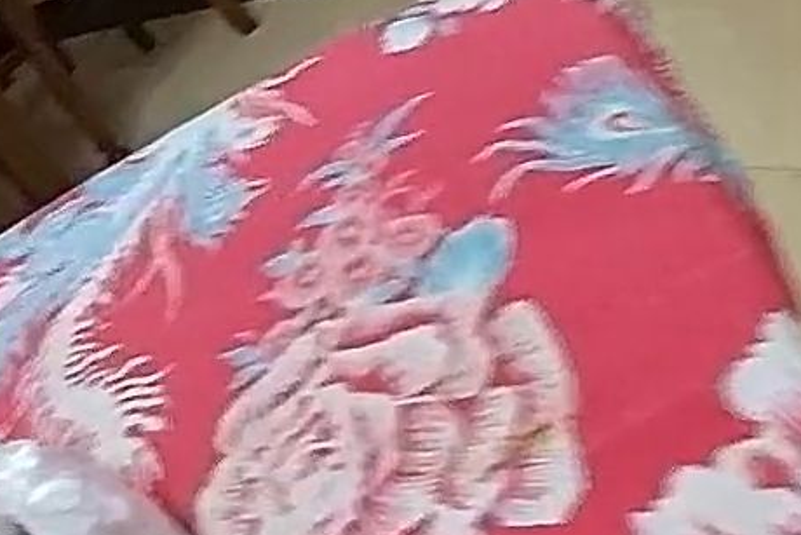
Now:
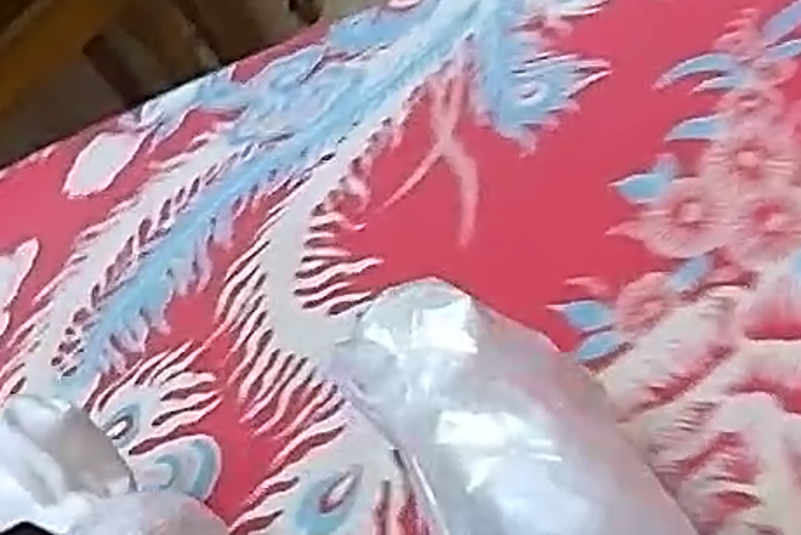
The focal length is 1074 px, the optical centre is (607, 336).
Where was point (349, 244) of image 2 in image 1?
[99, 338]
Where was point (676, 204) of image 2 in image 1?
[300, 271]
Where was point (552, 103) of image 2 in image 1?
[231, 215]
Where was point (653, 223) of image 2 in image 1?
[285, 287]
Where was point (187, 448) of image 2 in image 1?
hidden
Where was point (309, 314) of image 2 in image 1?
[74, 390]
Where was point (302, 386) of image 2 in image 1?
[70, 437]
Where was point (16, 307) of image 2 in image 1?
out of view
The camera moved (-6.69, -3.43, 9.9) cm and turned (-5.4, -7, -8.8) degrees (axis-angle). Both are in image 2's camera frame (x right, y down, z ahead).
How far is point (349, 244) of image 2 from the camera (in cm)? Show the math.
In image 1: (99, 338)
Lens distortion: too large to triangulate
Estimated depth ≈ 27.9 cm
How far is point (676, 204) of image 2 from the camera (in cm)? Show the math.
In image 1: (300, 271)
Lens distortion: too large to triangulate
Estimated depth ≈ 24.4 cm
